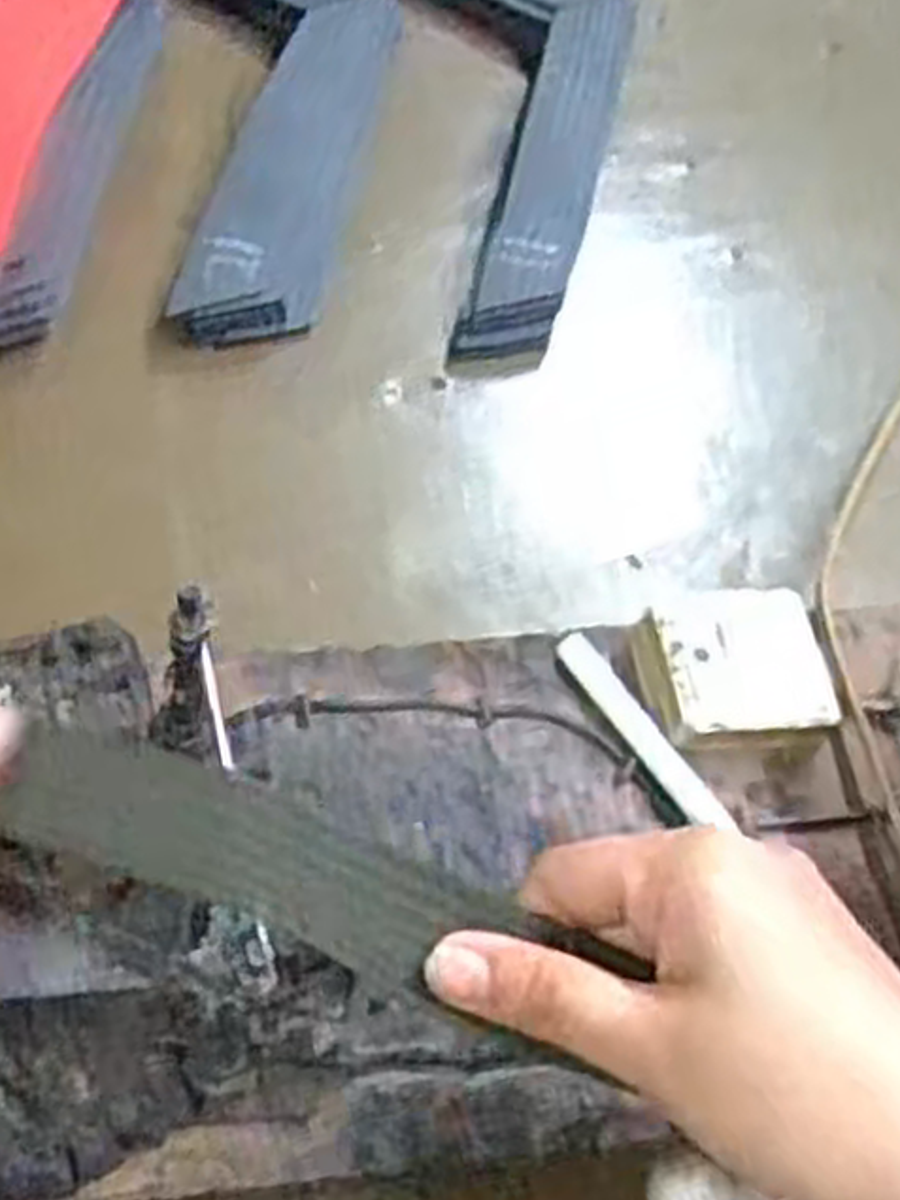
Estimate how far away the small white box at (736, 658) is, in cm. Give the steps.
Edge pixels: (634, 666), (829, 666)
Real size ≈ 5.8 cm
Apparent size = 829 - 634 = 195 px
Focal length ≈ 1460 px
Depth = focal length * real size / apparent size = 1460 * 5.8 / 195 = 43.4 cm
